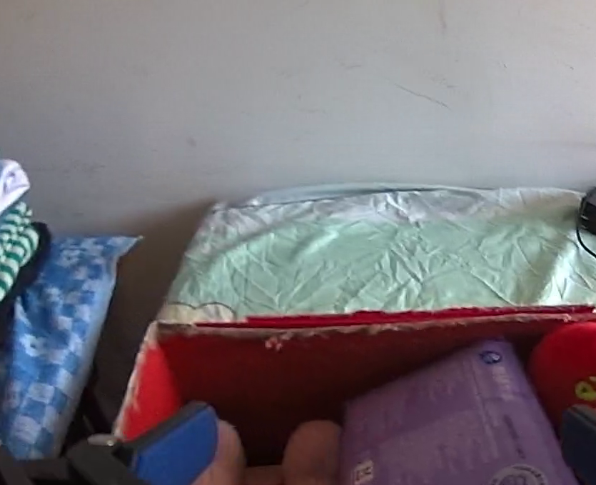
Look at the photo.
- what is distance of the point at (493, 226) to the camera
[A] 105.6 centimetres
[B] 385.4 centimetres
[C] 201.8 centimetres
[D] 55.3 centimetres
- D
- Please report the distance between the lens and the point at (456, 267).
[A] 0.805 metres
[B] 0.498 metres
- B
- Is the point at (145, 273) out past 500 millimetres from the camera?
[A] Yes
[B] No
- A
